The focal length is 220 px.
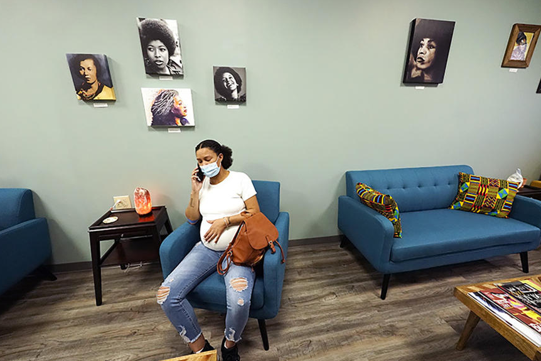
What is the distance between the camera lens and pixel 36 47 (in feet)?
5.19

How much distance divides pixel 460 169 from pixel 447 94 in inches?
31.1

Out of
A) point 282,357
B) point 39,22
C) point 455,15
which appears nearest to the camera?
point 282,357

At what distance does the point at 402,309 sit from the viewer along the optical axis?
1611mm

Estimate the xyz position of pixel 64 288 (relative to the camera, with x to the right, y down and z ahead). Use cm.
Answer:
(-173, 90, 185)

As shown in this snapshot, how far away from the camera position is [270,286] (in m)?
1.19

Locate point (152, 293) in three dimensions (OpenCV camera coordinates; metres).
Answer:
(-0.96, 0.92, 1.79)

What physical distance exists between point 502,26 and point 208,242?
331 cm

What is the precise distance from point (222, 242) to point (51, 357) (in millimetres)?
1202

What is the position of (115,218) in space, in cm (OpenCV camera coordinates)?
(-121, 29, 172)

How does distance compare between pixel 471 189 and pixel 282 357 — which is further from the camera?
pixel 471 189

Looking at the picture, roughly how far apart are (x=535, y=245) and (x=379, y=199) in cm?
151

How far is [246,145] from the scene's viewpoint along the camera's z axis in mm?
2007

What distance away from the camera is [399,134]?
87.8 inches

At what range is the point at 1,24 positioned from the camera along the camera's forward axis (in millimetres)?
1520

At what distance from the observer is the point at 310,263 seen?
2116 millimetres

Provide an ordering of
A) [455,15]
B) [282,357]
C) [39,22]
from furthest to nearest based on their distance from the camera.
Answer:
[455,15] > [39,22] > [282,357]

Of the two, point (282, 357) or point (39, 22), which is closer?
point (282, 357)

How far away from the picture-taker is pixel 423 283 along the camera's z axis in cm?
184

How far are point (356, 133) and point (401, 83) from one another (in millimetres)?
629

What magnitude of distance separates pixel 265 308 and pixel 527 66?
343 cm

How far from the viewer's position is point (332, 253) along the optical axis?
2263mm

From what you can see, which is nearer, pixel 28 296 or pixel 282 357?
pixel 282 357
